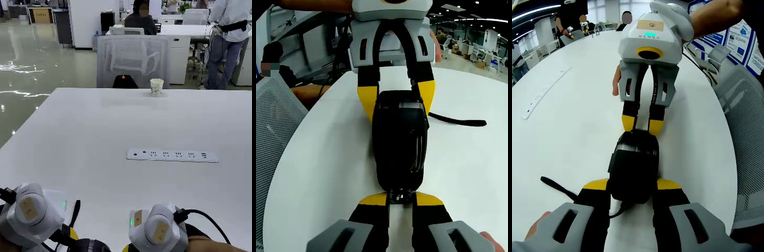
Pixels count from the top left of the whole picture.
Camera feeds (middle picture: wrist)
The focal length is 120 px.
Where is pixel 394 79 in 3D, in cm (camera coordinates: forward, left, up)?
(35.2, -3.5, 14.0)

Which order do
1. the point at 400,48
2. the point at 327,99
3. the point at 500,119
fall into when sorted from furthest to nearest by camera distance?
the point at 400,48 → the point at 327,99 → the point at 500,119

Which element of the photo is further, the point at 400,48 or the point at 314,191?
the point at 400,48

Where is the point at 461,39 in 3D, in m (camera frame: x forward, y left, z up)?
(3.207, -2.898, 3.536)

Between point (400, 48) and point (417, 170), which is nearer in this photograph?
point (417, 170)

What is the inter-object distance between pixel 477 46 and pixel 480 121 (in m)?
4.550

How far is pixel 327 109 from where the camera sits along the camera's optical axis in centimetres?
27.1

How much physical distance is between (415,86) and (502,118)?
9.83 inches

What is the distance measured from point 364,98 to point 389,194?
3.86 inches

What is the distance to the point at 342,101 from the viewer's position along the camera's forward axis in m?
0.287

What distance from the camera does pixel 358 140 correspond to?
0.629 ft

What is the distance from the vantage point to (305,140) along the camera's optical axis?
207 mm

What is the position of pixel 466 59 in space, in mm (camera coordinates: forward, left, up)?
(3173, -2883, 2496)

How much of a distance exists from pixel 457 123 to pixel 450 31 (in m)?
5.712

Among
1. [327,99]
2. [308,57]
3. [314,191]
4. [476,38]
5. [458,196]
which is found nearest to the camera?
[458,196]

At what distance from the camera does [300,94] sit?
25.71 inches

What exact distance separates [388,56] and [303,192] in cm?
97.3

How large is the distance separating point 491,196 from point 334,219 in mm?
198

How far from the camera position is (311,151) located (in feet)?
0.609

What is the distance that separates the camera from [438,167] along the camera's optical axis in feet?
0.456

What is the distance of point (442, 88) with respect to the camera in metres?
0.289

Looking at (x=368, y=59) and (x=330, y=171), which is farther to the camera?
(x=330, y=171)

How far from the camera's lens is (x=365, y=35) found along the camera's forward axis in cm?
11.1
